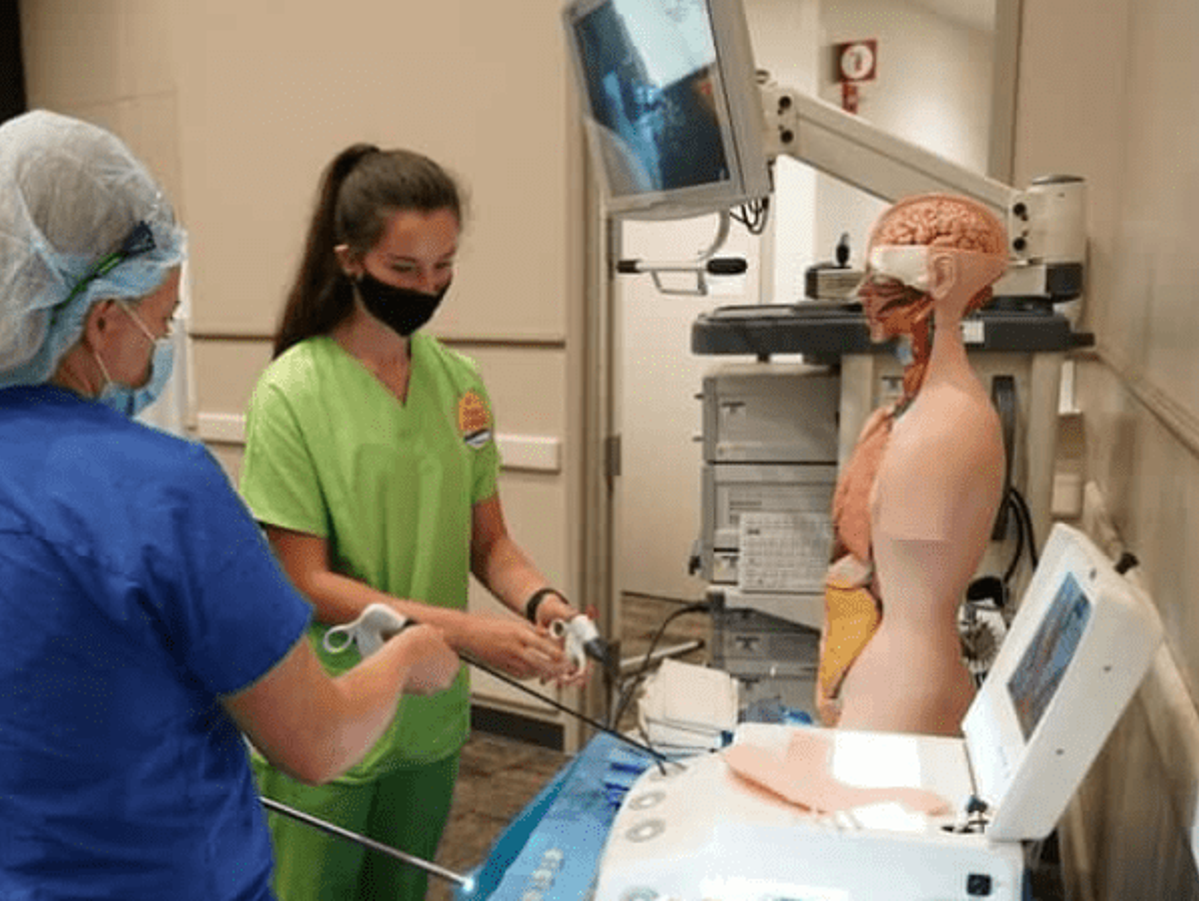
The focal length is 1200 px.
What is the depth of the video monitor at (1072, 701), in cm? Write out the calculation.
Endpoints: (1116, 563), (990, 840)
Physical size ≈ 21.2 cm
Size in pixels = √((1116 − 990)² + (840 − 563)²) = 304 px
Depth = focal length × physical size / size in pixels = 1200 × 21.2 / 304 = 83.7 cm
